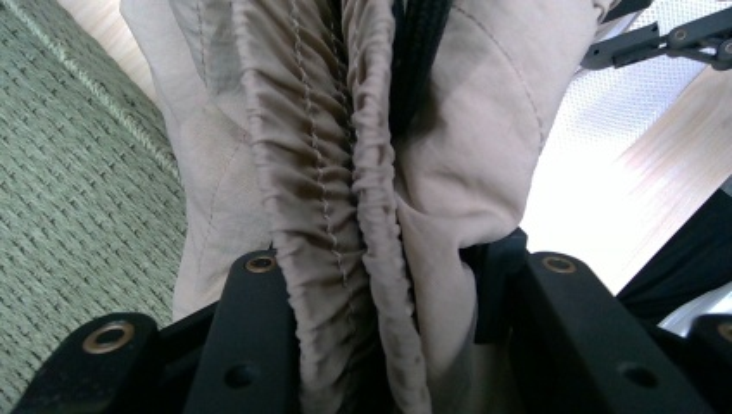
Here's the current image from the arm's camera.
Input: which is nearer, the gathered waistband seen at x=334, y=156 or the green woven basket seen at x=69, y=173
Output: gathered waistband
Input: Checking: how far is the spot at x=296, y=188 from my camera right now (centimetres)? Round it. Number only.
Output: 7
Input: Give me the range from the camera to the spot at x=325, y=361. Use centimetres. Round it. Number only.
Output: 6
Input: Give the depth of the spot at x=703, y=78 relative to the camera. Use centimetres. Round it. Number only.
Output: 31
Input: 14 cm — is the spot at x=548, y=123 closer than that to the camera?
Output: yes
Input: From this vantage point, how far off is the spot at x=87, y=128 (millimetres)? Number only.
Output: 291
